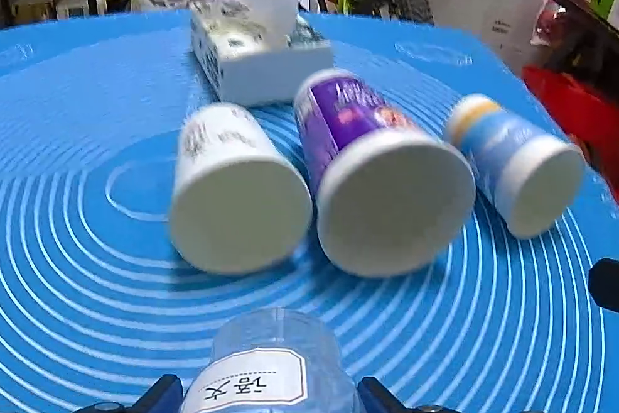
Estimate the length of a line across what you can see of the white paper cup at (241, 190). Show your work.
True size ≈ 6.3 cm
Opposite edges: (174, 182), (310, 199)
Size in pixels = √((310 - 174)² + (199 - 182)²) = 137 px
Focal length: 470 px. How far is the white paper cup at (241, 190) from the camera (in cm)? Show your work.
Depth = focal length × true size / size in pixels = 470 × 6.3 / 137 = 21.6 cm
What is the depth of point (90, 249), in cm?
24.5
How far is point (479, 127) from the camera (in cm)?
26.3
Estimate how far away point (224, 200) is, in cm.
20.6
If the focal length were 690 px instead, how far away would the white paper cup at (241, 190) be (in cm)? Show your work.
Depth = focal length × true size / size in pixels = 690 × 6.3 / 137 = 31.7 cm
